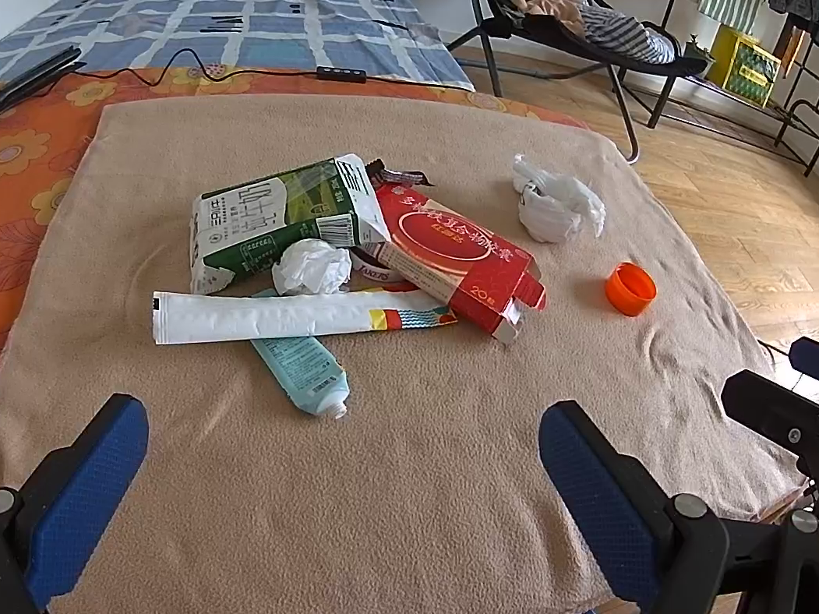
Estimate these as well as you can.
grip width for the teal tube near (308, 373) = 3.5 centimeters
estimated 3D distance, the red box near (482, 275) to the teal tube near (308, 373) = 14.4 centimeters
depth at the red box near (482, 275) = 33.4 centimeters
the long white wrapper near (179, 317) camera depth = 26.9 centimeters
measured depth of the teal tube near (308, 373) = 27.9 centimeters
